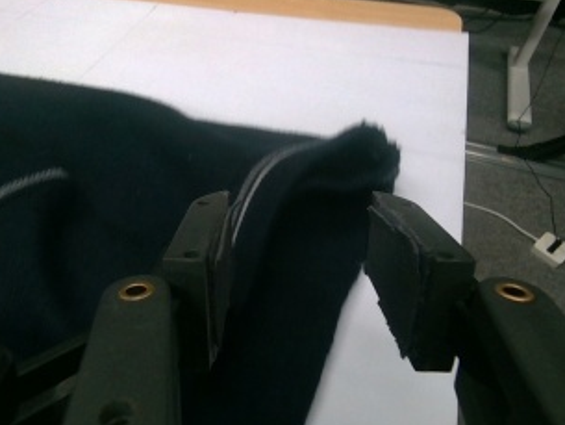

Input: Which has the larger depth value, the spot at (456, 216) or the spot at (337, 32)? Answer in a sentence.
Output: Of the spot at (456, 216) and the spot at (337, 32), the camera is farther from the spot at (337, 32).
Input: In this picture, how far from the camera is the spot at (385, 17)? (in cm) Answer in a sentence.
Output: The distance from the camera to the spot at (385, 17) is 38 centimeters.
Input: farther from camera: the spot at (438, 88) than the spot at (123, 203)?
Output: Yes.
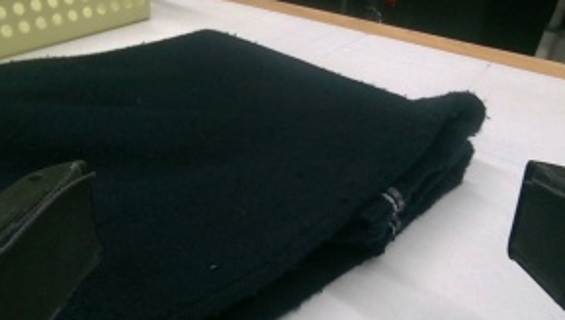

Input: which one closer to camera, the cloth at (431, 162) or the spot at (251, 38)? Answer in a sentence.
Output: Of the spot at (251, 38) and the cloth at (431, 162), the one nearer the lens is the cloth at (431, 162).
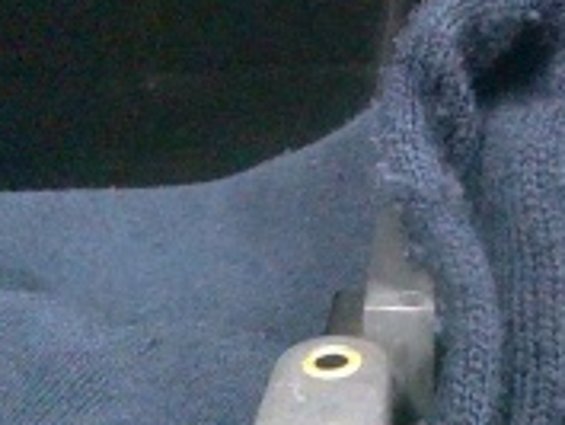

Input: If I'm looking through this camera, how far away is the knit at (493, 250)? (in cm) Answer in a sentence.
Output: The range from the camera to the knit at (493, 250) is 8 centimeters.
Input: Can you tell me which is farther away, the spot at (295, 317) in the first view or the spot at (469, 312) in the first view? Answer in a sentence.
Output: Comparing the spot at (469, 312) in the first view and the spot at (295, 317) in the first view, the more distant object is the spot at (295, 317) in the first view.
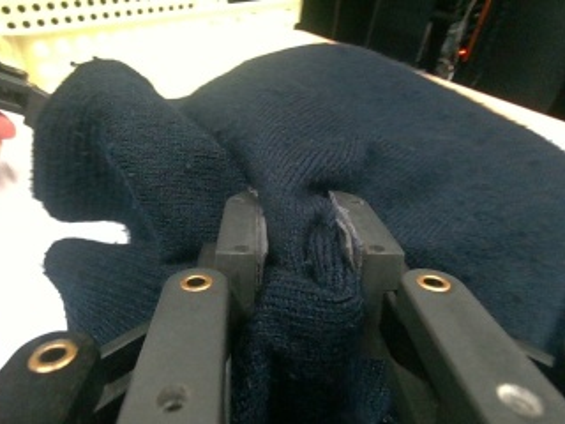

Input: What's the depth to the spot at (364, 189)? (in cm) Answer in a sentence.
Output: The z-distance from the camera to the spot at (364, 189) is 12 centimeters.
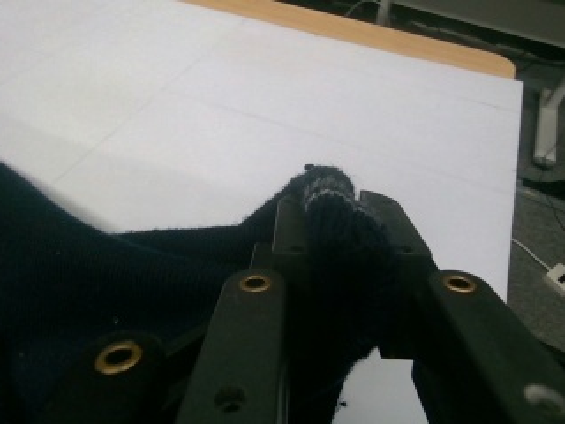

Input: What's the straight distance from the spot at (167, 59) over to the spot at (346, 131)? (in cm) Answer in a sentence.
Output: The distance separating the spot at (167, 59) and the spot at (346, 131) is roughly 18 centimeters.
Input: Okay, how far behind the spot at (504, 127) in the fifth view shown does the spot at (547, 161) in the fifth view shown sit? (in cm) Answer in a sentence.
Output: Behind the spot at (504, 127) in the fifth view shown, at a greater camera distance, sits the spot at (547, 161) in the fifth view shown, by 94 centimeters.
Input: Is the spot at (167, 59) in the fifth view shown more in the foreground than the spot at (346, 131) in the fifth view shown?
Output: No.
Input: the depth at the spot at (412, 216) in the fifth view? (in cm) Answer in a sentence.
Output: In camera coordinates, the spot at (412, 216) in the fifth view has a depth of 24 centimeters.
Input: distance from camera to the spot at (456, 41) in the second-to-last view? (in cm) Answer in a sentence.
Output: The z-distance from the camera to the spot at (456, 41) in the second-to-last view is 169 centimeters.
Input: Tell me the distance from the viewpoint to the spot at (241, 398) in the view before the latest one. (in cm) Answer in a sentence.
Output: Relative to the camera, the spot at (241, 398) in the view before the latest one sits at a depth of 7 centimeters.
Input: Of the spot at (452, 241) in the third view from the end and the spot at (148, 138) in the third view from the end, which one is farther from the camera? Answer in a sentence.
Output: Of the spot at (148, 138) in the third view from the end and the spot at (452, 241) in the third view from the end, the camera is farther from the spot at (148, 138) in the third view from the end.
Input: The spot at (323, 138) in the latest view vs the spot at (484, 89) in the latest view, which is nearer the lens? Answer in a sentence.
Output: Between the spot at (323, 138) in the latest view and the spot at (484, 89) in the latest view, the one closer to the camera is the spot at (323, 138) in the latest view.
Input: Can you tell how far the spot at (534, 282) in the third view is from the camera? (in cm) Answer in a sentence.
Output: The spot at (534, 282) in the third view is at a depth of 8 centimeters.
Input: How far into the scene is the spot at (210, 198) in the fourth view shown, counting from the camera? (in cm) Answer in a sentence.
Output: Seen from the camera, the spot at (210, 198) in the fourth view shown lies at a depth of 11 centimeters.
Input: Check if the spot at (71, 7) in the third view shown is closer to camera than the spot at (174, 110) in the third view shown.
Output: Yes.
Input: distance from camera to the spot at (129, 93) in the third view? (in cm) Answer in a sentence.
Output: From where the picture was taken, the spot at (129, 93) in the third view is about 104 centimeters away.
